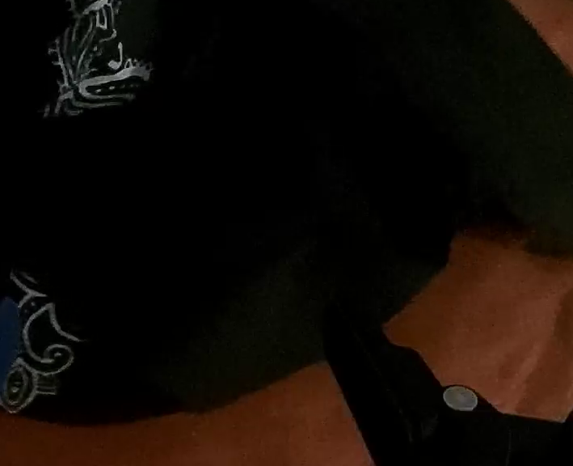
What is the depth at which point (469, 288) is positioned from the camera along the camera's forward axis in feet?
0.939

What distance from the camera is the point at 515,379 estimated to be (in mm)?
284

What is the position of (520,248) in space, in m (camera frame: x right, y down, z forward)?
(0.164, 0.016, 0.320)

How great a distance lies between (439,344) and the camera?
264 millimetres

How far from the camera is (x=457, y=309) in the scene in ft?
0.909

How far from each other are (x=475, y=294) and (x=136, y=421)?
203mm

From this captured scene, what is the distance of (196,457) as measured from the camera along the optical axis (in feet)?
0.627

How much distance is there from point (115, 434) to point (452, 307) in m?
0.190

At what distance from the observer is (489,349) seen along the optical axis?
0.919ft

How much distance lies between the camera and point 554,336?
31.3cm

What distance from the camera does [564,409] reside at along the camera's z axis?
0.984ft

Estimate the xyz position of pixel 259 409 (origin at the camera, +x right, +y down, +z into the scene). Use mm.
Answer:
(-9, 77, 209)

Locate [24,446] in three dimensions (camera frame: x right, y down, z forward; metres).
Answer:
(-0.095, 0.087, 0.162)

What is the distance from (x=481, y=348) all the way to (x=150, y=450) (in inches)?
7.59

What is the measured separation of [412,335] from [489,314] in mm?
66

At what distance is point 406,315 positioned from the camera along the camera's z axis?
0.259 meters
